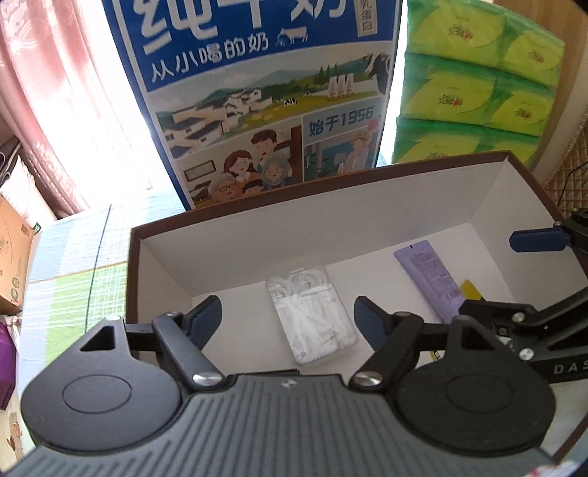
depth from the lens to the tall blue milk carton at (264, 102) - 187 mm
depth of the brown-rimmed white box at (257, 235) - 203 mm
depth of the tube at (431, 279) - 236 mm
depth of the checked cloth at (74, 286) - 267 mm
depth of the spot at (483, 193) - 242 mm
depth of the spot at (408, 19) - 187 mm
